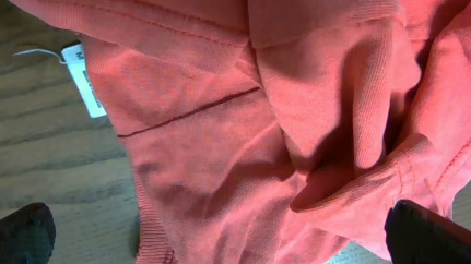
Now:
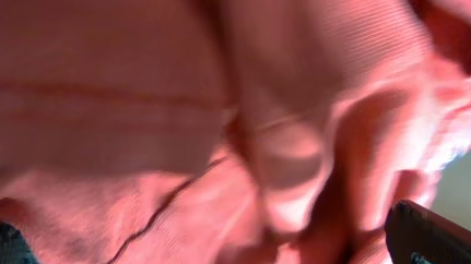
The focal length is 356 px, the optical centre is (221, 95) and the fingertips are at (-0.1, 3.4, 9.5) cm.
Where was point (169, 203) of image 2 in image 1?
[207, 108]
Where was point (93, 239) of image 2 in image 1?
[148, 110]
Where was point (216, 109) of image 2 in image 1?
[235, 33]
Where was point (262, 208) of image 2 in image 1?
[282, 136]
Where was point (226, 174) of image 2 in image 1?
[256, 101]
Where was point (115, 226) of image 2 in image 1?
[163, 106]
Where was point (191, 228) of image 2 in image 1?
[221, 131]
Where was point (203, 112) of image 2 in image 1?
[225, 33]
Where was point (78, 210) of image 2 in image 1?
[143, 90]
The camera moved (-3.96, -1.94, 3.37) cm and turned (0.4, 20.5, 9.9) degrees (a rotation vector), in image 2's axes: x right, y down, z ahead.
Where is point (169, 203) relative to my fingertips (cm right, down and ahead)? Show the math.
Same point in image 1: (207, 108)
Lens distortion: small
Corrected for the turn = (207, 108) rotated by (-0.4, -20.5, -9.9) degrees = (75, 126)
Disparity in x = 75 - 169 = -94 px
Pixels from centre = 75 - 221 = -146 px
Depth = (focal length · move right - pixels from centre · move ahead) / disparity = (356 · (-3.96) - (-146) · 3.37) / (-94) = (-1409.76 - (-492.02)) / (-94) = -917.74 / (-94) = 9.8 cm
Right of the camera = (x - centre x) · depth / focal length = (169 - 221) · 9.8 / 356 = -1.4 cm
Down from the camera = (y - centre y) · depth / focal length = (203 - 95) · 9.8 / 356 = 3.0 cm
Offset = (right, down, depth) - fingertips = (-1.4, 3.0, 9.8) - (-0.1, 3.4, 9.5) = (-1.3, -0.4, 0.3) cm
Would the fingertips close on that exact spot? yes
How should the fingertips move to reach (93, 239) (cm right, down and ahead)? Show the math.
Same point in image 1: (148, 110)
Lens distortion: small
Corrected for the turn = (148, 110) rotated by (-0.4, -20.5, -9.9) degrees = (3, 141)
Disparity in y = 141 - 239 = -98 px
Pixels from centre = 141 - 95 = 46 px
Depth = (focal length · move down - pixels from centre · move ahead) / disparity = (356 · (-1.94) - 46 · 3.37) / (-98) = (-690.64 - 155.02) / (-98) = -845.66 / (-98) = 8.6 cm
Right of the camera = (x - centre x) · depth / focal length = (93 - 221) · 8.6 / 356 = -3.1 cm
Down from the camera = (y - centre y) · depth / focal length = (239 - 95) · 8.6 / 356 = 3.5 cm
Offset = (right, down, depth) - fingertips = (-3.1, 3.5, 8.6) - (-0.1, 3.4, 9.5) = (-3.0, 0.1, -0.9) cm
Would the fingertips close on that exact spot? maybe
